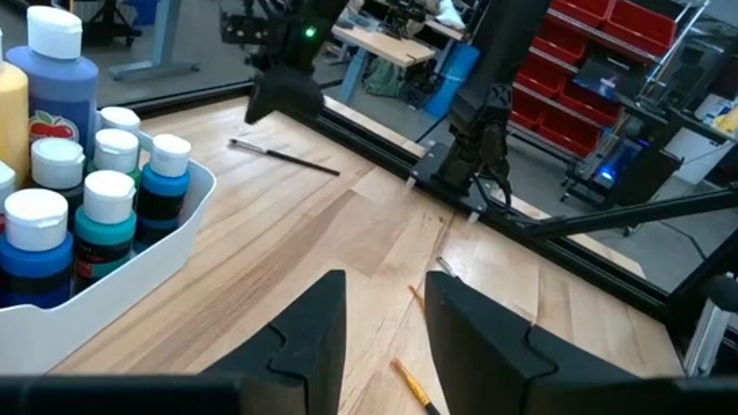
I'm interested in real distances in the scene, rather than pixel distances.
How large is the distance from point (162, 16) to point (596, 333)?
9.320ft

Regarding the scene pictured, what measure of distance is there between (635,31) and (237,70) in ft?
10.980

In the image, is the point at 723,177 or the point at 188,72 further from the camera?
the point at 723,177

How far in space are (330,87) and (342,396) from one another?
3.561m

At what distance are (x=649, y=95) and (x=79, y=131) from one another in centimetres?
451.1

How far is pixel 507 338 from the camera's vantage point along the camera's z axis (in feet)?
0.229

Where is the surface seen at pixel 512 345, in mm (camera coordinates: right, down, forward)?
(22, 21, 68)

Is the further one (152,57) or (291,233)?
(152,57)

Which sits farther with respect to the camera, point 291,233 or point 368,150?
point 368,150

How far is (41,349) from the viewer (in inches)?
8.91

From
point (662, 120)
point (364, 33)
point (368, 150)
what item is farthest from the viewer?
point (662, 120)

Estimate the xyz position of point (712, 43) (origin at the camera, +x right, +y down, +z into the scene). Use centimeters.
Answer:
(291.9, -139.0, 386.4)

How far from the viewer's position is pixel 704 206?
568 millimetres

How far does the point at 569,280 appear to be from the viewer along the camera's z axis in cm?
62.7

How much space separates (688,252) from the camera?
3.843 metres

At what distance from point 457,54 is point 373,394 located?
149.74 inches

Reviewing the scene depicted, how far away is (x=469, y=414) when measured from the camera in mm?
78

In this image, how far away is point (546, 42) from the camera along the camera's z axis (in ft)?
13.475

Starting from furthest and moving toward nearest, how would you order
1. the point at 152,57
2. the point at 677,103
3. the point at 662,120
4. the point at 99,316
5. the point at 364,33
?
1. the point at 677,103
2. the point at 662,120
3. the point at 152,57
4. the point at 364,33
5. the point at 99,316

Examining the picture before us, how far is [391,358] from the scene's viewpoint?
14.46 inches

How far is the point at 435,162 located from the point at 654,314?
38.5cm

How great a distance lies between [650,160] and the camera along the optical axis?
139.59 inches

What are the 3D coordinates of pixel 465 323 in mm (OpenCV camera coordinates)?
(17, 21, 78)
